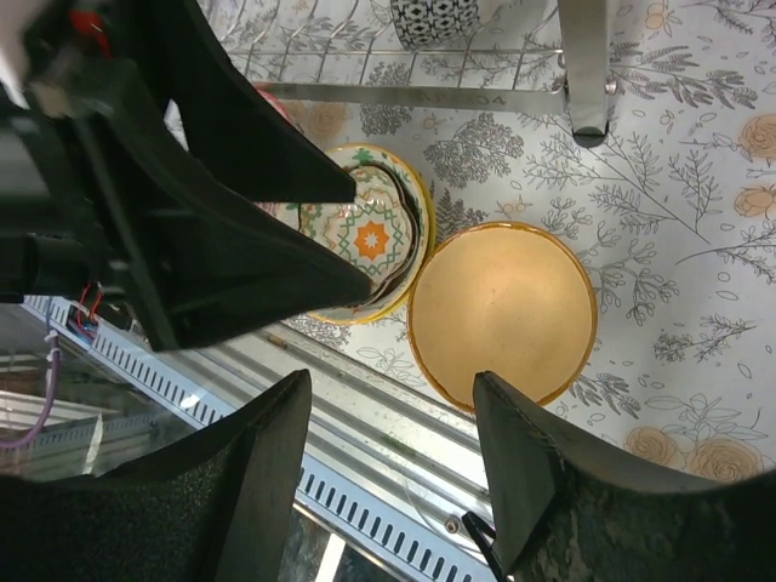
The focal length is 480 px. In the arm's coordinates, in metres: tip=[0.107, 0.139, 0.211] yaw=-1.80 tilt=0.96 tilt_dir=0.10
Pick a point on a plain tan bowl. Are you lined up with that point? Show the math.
Plain tan bowl: pixel (502, 300)
Spot straight below the gripper: (512, 327)
Offset right in the picture ≈ -0.007 m
Offset up in the picture ≈ 0.018 m
Picture right, in the arm's axes = (cos(yaw), sin(yaw)) = (cos(-1.80), sin(-1.80)) = (-0.227, -0.974)
Picture up, in the arm's axes = (-sin(yaw), cos(yaw)) = (0.974, -0.227)
Move = offset right × picture right + offset up × picture up = -0.007 × (-0.227, -0.974) + 0.018 × (0.974, -0.227) = (0.019, 0.003) m
Goal = tip + move = (0.107, 0.139) + (0.019, 0.003) = (0.126, 0.142) m
Distance to move = √(0.019² + 0.003²) = 0.019 m
Lined up (within 0.02 m)? 0.019 < 0.02, so yes
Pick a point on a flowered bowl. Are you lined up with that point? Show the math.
Flowered bowl: pixel (352, 157)
Spot straight below the gripper: (512, 327)
Offset right in the picture ≈ -0.101 m
Offset up in the picture ≈ 0.117 m
Picture right, in the arm's axes = (cos(yaw), sin(yaw)) = (cos(-1.80), sin(-1.80)) = (-0.227, -0.974)
Picture up, in the arm's axes = (-sin(yaw), cos(yaw)) = (0.974, -0.227)
Move = offset right × picture right + offset up × picture up = -0.101 × (-0.227, -0.974) + 0.117 × (0.974, -0.227) = (0.137, 0.072) m
Goal = tip + move = (0.107, 0.139) + (0.137, 0.072) = (0.244, 0.211) m
Distance to move = √(0.137² + 0.072²) = 0.155 m
Lined up (within 0.02 m)? 0.155 ≥ 0.02, so no
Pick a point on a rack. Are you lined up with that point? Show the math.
Rack: pixel (289, 45)
Spot straight below the gripper: (512, 327)
Offset right in the picture ≈ -0.205 m
Offset up in the picture ≈ 0.253 m
Picture right, in the arm's axes = (cos(yaw), sin(yaw)) = (cos(-1.80), sin(-1.80)) = (-0.227, -0.974)
Picture up, in the arm's axes = (-sin(yaw), cos(yaw)) = (0.974, -0.227)
Move = offset right × picture right + offset up × picture up = -0.205 × (-0.227, -0.974) + 0.253 × (0.974, -0.227) = (0.293, 0.142) m
Goal = tip + move = (0.107, 0.139) + (0.293, 0.142) = (0.400, 0.281) m
Distance to move = √(0.293² + 0.142²) = 0.326 m
Lined up (within 0.02 m)? 0.326 ≥ 0.02, so no
